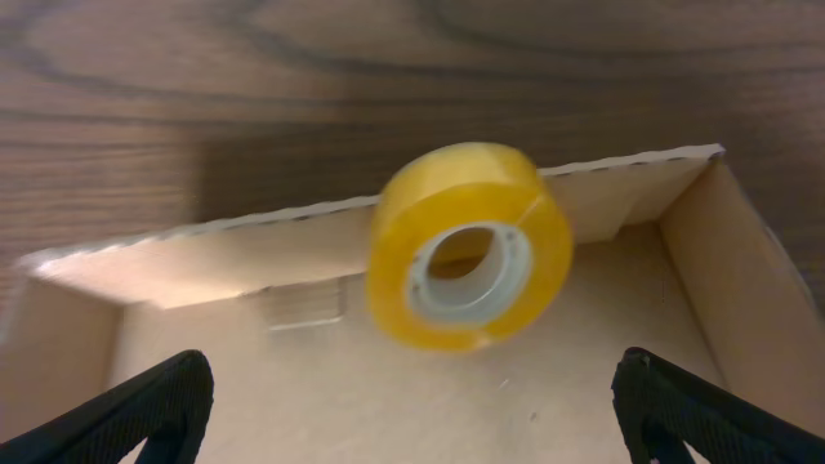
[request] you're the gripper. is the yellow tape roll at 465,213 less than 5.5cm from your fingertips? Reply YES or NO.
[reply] YES
